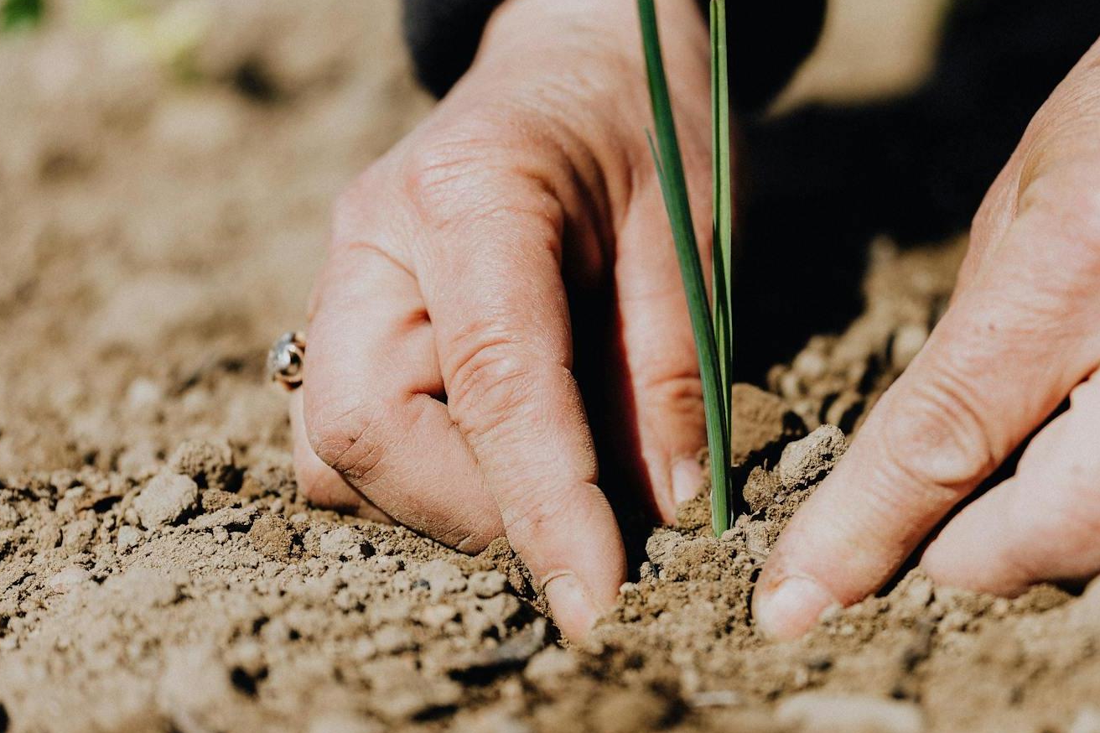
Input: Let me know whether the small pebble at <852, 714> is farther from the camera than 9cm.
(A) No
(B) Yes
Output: (B) Yes
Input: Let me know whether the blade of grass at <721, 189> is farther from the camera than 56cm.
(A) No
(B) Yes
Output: (A) No
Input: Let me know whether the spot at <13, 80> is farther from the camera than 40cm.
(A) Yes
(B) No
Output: (A) Yes
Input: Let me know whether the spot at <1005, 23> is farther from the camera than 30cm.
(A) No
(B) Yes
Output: (B) Yes
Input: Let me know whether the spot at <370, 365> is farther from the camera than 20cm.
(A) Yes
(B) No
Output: (A) Yes
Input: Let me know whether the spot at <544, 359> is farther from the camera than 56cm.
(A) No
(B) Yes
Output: (A) No
